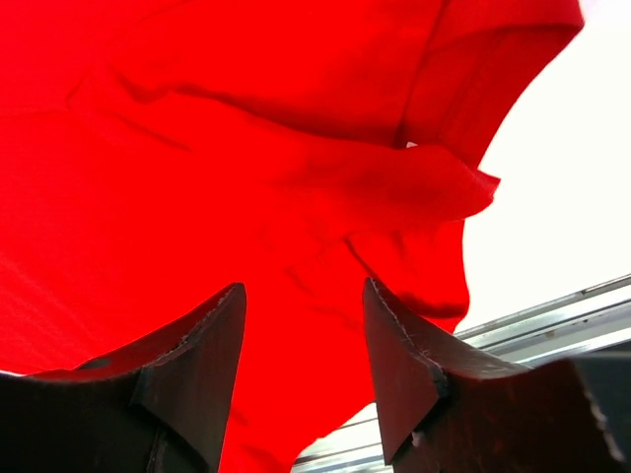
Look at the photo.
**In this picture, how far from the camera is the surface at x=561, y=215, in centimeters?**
Around 20.3 cm.

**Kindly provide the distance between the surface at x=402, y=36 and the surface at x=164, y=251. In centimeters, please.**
Around 18.8 cm.

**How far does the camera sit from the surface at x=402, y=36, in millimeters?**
Around 173 mm.

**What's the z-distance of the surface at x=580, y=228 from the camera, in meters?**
Around 0.205 m.

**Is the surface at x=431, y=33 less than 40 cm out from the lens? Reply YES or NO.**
YES.

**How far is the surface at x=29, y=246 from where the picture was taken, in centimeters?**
Around 27.7 cm.

